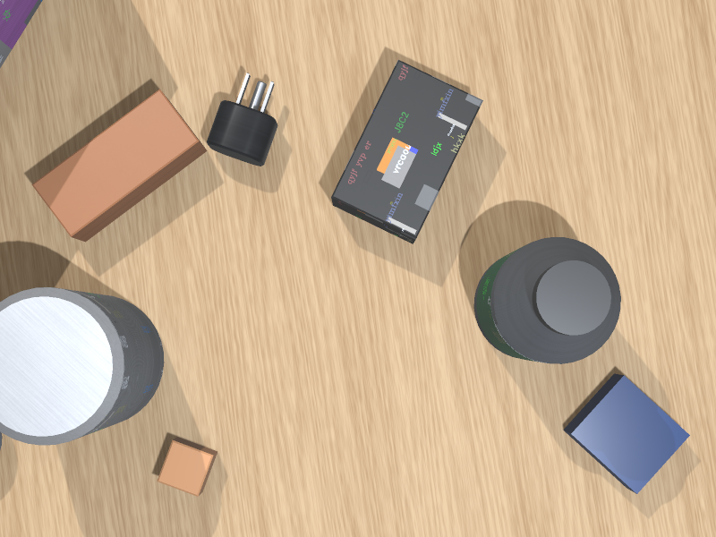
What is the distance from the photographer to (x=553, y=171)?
67.7cm

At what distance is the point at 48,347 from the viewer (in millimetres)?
551

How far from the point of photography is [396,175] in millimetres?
633

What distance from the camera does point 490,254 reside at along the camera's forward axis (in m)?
0.675

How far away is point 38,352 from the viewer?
0.551 meters

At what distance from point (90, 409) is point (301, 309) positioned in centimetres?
15.3

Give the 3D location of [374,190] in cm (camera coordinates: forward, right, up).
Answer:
(63.3, 0.8, 3.7)

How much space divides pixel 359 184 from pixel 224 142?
0.070 m

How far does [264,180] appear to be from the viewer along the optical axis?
0.677m

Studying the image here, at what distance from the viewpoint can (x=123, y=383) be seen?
0.559m

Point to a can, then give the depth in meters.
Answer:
[73,363], 0.551 meters

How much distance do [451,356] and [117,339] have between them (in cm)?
19.0

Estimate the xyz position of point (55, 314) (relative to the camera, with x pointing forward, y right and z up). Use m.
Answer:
(0.552, -0.126, -0.019)

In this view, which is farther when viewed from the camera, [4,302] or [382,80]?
[382,80]

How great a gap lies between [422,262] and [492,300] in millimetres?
100

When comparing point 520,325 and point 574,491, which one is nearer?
point 520,325

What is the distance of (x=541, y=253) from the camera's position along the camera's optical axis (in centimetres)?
56.3
